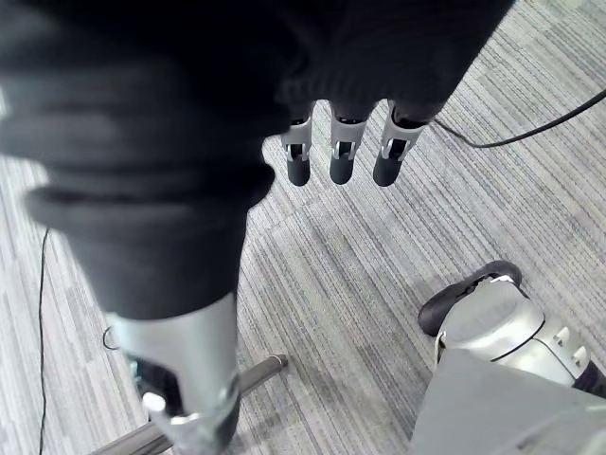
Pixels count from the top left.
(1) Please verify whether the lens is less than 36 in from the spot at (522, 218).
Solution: yep
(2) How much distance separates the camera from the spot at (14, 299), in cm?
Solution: 86.2 cm
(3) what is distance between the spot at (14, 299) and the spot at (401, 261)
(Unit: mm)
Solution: 1111 mm
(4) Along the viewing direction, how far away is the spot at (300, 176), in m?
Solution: 0.181 m
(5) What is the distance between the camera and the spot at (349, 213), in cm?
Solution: 59.7 cm
